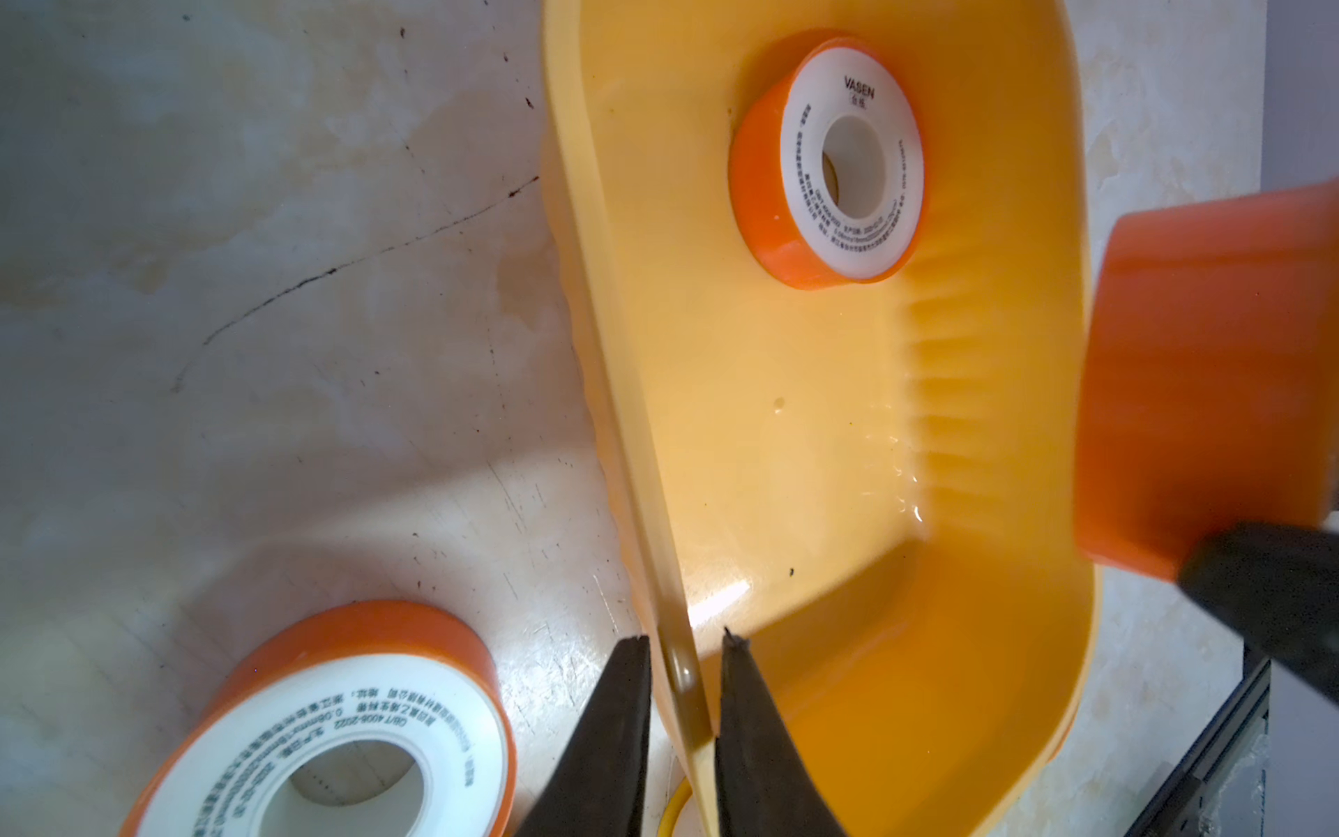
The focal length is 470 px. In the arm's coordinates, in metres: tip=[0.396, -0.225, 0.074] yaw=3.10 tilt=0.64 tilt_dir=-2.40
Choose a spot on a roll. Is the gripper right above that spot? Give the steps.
Roll: pixel (792, 146)
Spot straight below the gripper: (673, 669)
Error right in the image ≈ 0.054 m
Error up in the image ≈ 0.120 m
Image right, in the arm's axes = (cos(yaw), sin(yaw)) = (cos(3.10), sin(3.10)) = (-0.999, 0.042)
Image up, in the arm's axes = (-sin(yaw), cos(yaw)) = (-0.042, -0.999)
Move = error right × image right + error up × image up = 0.054 × (-0.999, 0.042) + 0.120 × (-0.042, -0.999) = (-0.059, -0.118) m
New position = tip + move = (0.396, -0.225) + (-0.059, -0.118) = (0.337, -0.343) m
Distance to move = √((-0.059)² + (-0.118)²) = 0.132 m
Lined up (within 0.02 m)? 0.132 ≥ 0.02, so no
